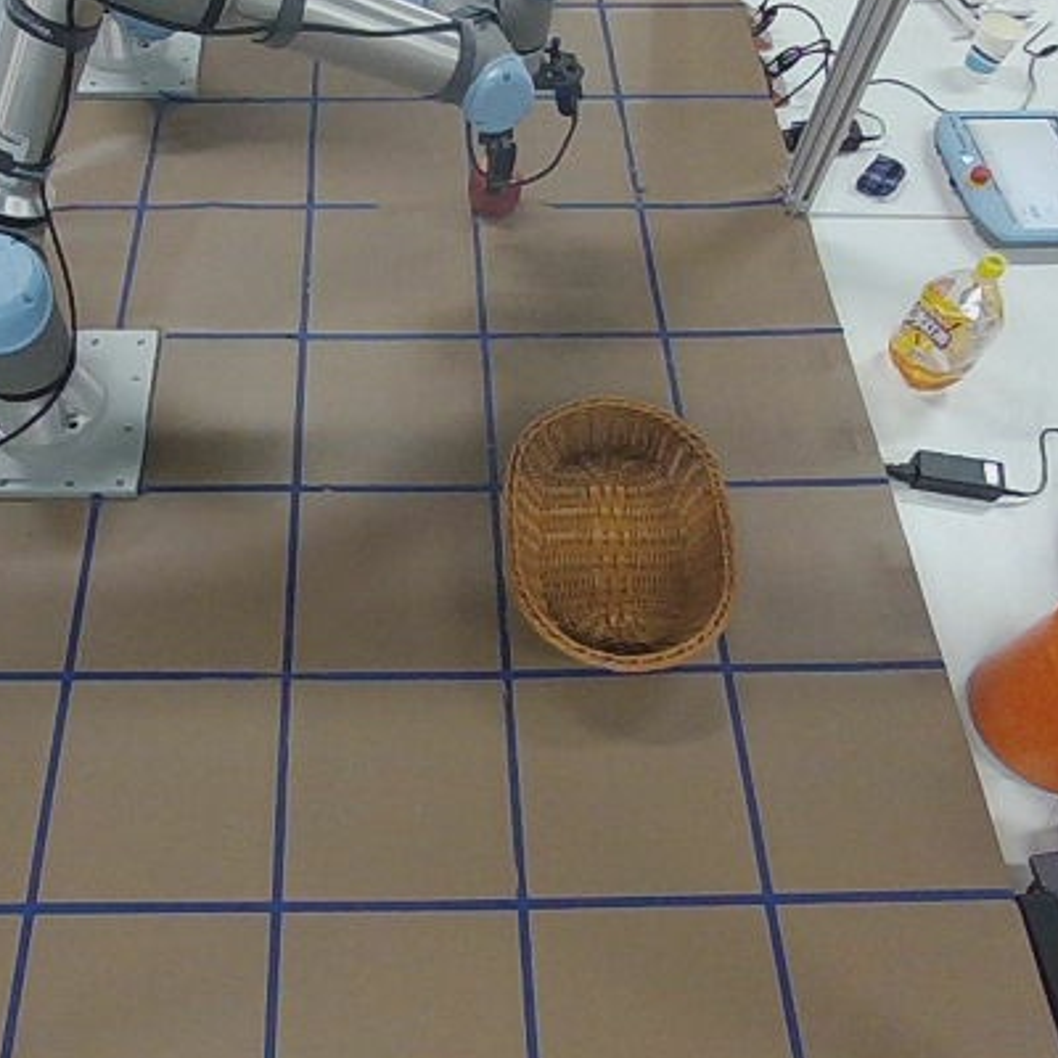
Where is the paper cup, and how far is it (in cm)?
(985, 54), 165.2 cm
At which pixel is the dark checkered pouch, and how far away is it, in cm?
(882, 175), 151.8 cm
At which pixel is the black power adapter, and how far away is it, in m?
(972, 474), 1.255 m
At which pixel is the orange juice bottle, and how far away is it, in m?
(950, 326), 1.260 m
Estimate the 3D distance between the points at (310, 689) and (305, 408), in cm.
37.7
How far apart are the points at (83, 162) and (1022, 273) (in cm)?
140.7
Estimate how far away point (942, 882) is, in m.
0.951
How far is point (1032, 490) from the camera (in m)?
1.261
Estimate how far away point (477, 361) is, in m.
1.277
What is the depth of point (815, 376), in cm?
125.8
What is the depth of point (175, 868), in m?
0.963
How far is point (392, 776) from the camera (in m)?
1.006
